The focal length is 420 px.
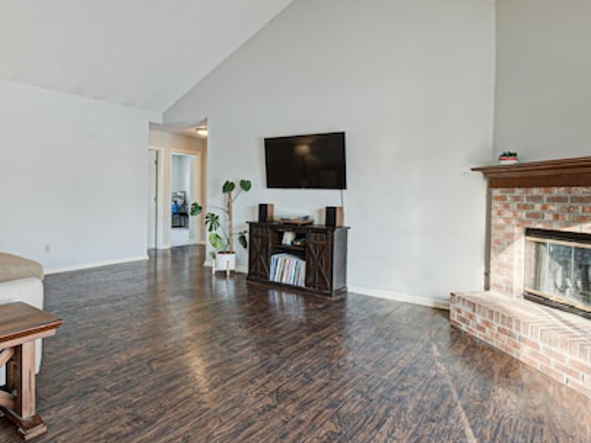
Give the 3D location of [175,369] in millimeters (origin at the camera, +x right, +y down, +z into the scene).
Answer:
(-785, 953, 2712)

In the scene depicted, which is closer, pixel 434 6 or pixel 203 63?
pixel 434 6

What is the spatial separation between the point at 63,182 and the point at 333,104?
3736 mm

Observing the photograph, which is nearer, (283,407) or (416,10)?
(283,407)

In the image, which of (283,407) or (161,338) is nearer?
(283,407)

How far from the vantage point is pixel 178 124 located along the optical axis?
6657 mm

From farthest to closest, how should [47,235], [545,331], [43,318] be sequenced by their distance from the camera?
[47,235], [545,331], [43,318]

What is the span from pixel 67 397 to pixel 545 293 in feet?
11.8

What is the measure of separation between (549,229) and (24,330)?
12.2 ft

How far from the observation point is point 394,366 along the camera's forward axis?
2.97 metres

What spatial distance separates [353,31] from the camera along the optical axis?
4.78 meters

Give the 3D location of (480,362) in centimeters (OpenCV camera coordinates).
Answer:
(124, 95, 314)

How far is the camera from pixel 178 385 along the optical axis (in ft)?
8.20

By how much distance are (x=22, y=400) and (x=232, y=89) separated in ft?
15.7

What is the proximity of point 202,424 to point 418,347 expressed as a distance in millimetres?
1830

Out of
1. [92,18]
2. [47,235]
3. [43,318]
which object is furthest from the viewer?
[47,235]

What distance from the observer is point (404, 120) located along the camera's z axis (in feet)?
15.0

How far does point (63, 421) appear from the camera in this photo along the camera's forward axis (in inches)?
80.0

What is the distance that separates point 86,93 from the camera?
5.51m

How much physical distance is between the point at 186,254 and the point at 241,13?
159 inches

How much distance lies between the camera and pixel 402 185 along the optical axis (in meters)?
4.62

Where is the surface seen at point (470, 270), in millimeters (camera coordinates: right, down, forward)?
(1627, 450, 4302)

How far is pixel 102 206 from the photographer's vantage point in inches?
236
